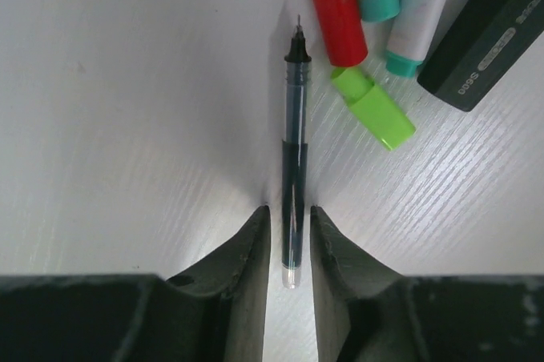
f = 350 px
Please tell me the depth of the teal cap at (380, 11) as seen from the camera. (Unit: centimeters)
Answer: It's roughly 10.2 cm from the lens.
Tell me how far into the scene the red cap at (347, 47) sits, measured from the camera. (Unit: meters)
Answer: The depth is 0.106 m.
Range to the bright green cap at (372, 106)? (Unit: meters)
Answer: 0.116 m or so.
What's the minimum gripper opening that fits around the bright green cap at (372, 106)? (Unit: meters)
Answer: Maybe 0.013 m.
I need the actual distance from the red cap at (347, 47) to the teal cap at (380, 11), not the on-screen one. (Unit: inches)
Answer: About 0.5 in.
